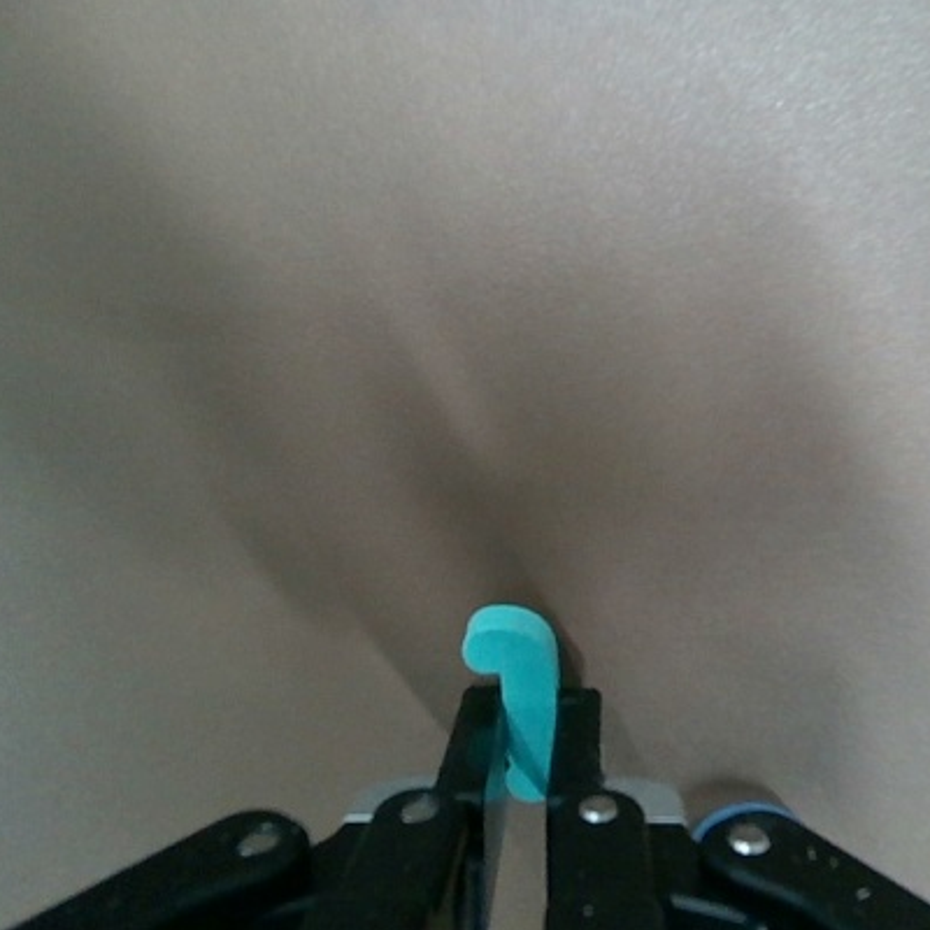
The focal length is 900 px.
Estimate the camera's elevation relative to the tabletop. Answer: 14.4 centimeters
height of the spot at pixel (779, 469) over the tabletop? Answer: 0.0 centimeters
